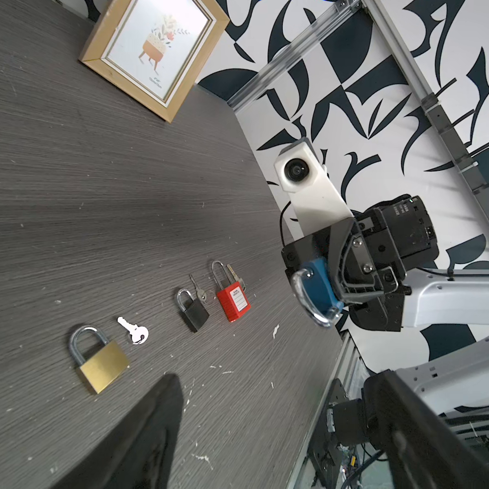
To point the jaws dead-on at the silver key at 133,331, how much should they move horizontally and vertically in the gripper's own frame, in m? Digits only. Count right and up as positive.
[-0.144, -0.120]
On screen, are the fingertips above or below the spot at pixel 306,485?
above
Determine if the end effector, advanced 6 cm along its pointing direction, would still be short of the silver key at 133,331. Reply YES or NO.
YES
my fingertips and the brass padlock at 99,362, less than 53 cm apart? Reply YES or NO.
YES
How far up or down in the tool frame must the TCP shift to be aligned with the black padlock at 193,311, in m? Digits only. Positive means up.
-0.147
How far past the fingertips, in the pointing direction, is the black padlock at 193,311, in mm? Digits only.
206
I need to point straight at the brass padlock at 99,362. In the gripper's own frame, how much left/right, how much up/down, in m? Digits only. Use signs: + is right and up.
[-0.151, -0.110]
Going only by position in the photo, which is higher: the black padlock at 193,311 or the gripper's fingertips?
the black padlock at 193,311
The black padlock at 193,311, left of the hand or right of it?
left
